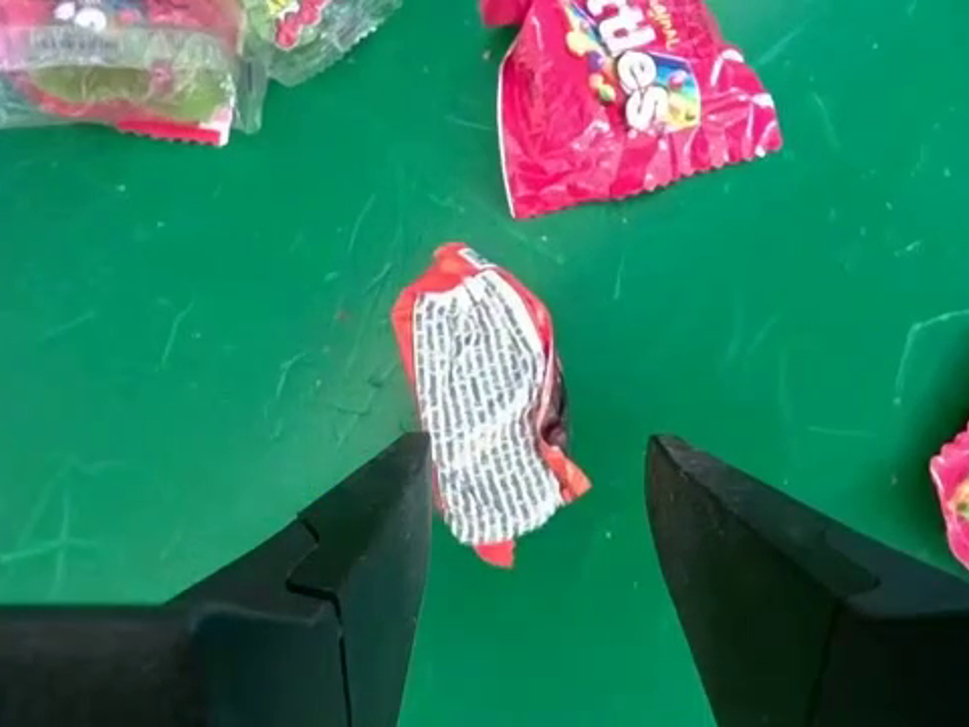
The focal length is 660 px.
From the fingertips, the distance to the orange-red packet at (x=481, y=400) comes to 3.4cm.
